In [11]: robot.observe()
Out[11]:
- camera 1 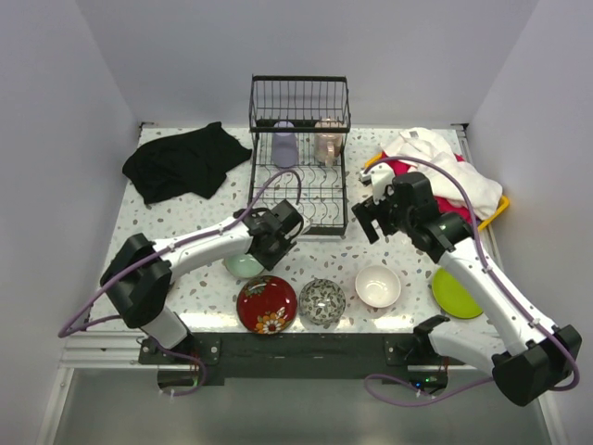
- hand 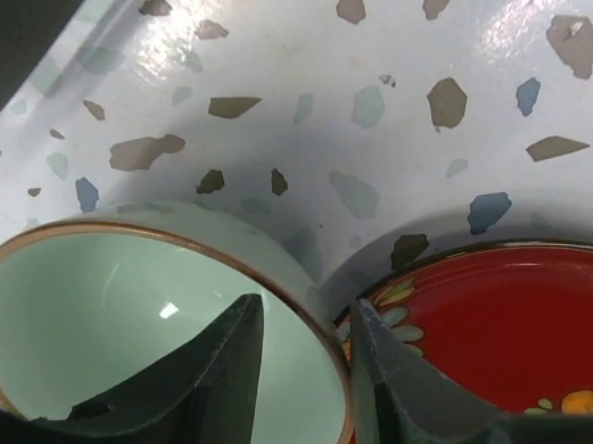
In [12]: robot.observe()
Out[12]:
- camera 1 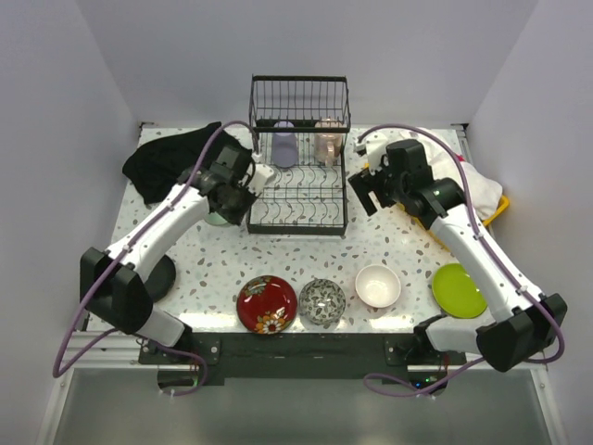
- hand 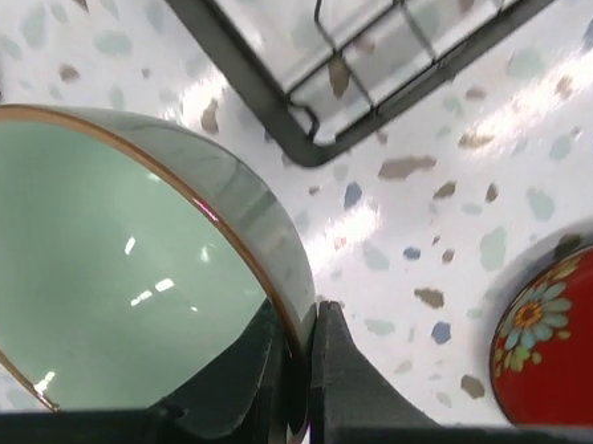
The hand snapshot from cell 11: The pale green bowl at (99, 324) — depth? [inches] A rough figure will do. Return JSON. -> {"result_in": 7}
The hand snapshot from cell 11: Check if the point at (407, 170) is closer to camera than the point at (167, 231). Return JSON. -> {"result": false}
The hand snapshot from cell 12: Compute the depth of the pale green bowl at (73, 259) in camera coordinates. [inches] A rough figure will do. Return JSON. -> {"result_in": 7}
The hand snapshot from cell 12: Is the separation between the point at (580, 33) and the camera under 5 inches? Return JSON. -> {"result": false}
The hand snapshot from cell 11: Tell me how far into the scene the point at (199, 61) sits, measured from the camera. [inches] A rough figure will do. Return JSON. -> {"result_in": 7}
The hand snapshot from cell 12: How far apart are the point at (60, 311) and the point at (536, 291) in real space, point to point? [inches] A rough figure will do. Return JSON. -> {"result_in": 9}
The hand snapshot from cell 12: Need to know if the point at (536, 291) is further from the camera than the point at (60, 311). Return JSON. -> {"result": true}
